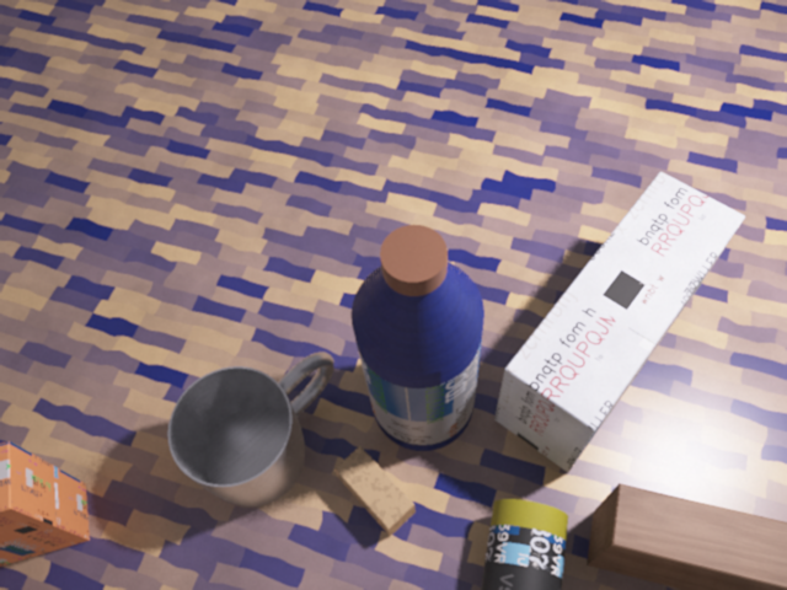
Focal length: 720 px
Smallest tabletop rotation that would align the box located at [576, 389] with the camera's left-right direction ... 51 deg
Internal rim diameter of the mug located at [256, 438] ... 2.8 inches
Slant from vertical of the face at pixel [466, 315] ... 29 deg
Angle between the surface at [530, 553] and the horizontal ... 3 deg
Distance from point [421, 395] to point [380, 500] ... 3.7 inches
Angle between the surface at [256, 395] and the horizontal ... 86 deg
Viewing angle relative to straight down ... 28 deg
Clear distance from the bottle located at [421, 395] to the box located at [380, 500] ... 0.8 inches
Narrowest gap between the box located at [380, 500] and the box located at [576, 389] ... 3.1 inches
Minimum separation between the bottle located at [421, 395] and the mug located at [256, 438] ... 0.9 inches
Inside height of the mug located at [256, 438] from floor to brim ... 2.4 inches
